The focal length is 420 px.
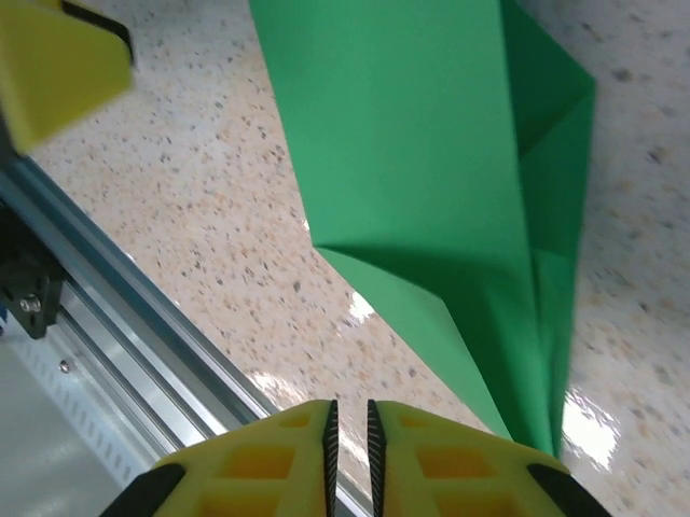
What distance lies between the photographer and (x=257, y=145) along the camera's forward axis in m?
0.184

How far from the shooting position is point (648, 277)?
123mm

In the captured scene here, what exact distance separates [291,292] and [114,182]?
13.3 cm

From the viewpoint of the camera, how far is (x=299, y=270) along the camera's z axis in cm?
18.7

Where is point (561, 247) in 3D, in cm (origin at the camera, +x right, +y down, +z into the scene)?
(6.4, -0.5, 12.6)

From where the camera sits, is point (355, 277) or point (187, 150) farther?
point (187, 150)

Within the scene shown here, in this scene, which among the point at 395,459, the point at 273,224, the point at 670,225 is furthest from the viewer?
the point at 273,224

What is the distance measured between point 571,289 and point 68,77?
0.507 ft

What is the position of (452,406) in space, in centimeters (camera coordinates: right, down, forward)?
(4.1, 5.6, 16.3)

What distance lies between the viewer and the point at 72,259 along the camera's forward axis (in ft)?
0.932

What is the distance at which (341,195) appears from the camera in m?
0.158

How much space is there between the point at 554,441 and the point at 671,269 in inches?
2.57

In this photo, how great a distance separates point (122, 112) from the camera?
0.225 meters

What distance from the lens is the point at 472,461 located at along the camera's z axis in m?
0.068

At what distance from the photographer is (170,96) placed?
205mm

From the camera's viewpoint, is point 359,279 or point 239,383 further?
point 239,383

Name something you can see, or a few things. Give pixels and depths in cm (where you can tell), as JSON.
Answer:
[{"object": "rail", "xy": [119, 323], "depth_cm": 26.9}, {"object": "sheet", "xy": [410, 162]}]

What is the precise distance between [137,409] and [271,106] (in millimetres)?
218
